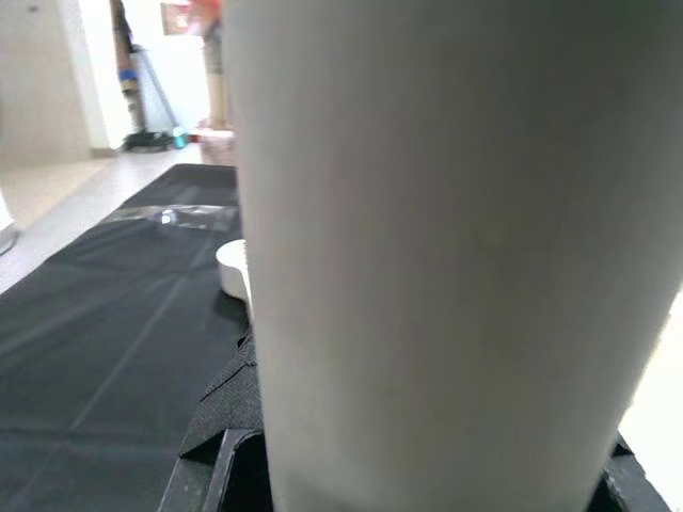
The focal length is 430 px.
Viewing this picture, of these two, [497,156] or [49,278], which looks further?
[49,278]

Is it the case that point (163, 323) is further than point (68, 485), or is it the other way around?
point (163, 323)

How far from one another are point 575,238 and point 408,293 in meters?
0.017

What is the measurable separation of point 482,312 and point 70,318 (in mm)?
394

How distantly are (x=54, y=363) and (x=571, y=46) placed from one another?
1.215 feet

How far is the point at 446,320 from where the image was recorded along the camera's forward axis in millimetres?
46

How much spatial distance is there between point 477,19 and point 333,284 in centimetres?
2.8

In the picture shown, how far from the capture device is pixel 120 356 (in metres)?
0.323

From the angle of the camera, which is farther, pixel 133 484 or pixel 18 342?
pixel 18 342

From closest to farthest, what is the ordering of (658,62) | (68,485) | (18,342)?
(658,62)
(68,485)
(18,342)

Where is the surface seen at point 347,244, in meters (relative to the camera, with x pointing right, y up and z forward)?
(0.001, 0.001, 0.045)

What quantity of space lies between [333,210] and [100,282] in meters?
0.425

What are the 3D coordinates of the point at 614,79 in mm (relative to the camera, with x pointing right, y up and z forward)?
(23, 15, 36)

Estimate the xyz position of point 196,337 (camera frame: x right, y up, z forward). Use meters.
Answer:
(-0.114, -0.065, 0.346)

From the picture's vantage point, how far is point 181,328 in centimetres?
35.5

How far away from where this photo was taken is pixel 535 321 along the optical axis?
46 millimetres

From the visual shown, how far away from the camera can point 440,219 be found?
0.042 metres

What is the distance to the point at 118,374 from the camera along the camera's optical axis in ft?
1.010

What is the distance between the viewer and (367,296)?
4.6 centimetres

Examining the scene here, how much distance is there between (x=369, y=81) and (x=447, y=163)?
1.0 centimetres

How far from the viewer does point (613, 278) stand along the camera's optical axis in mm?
44

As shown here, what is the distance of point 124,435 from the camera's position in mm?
267

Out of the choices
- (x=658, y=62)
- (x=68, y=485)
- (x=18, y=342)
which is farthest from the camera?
(x=18, y=342)
